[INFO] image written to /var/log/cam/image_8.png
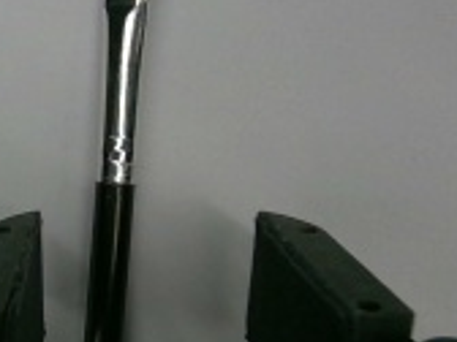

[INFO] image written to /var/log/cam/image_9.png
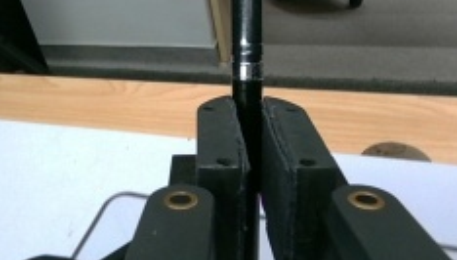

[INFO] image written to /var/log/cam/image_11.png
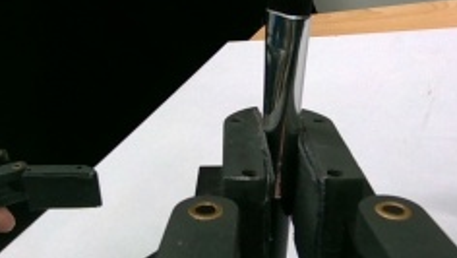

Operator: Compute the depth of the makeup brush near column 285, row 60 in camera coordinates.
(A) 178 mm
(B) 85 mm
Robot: (B) 85 mm
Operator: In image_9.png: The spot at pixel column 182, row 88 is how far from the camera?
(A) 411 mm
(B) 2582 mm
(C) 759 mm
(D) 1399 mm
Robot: (A) 411 mm
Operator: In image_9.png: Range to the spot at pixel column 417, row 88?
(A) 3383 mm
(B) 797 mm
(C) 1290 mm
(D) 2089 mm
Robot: (C) 1290 mm
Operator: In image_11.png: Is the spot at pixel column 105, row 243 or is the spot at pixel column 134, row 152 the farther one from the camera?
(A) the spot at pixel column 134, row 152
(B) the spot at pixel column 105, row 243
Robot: (A) the spot at pixel column 134, row 152
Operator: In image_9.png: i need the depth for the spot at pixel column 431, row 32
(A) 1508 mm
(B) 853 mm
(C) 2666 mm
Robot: (A) 1508 mm
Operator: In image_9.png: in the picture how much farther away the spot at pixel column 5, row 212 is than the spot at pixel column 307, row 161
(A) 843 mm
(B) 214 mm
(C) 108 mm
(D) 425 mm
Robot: (B) 214 mm
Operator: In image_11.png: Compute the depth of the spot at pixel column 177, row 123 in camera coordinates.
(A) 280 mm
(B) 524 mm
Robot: (B) 524 mm
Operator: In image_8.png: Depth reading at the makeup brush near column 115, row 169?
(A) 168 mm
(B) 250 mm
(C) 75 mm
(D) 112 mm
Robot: (D) 112 mm
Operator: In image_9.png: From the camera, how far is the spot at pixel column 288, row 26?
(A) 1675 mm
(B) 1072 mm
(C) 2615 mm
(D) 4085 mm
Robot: (A) 1675 mm
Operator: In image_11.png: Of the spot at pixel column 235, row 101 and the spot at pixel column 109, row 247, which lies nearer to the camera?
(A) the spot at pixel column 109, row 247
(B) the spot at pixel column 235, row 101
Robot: (A) the spot at pixel column 109, row 247
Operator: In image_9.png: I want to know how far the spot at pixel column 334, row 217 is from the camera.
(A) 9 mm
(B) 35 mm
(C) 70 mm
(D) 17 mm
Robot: (C) 70 mm
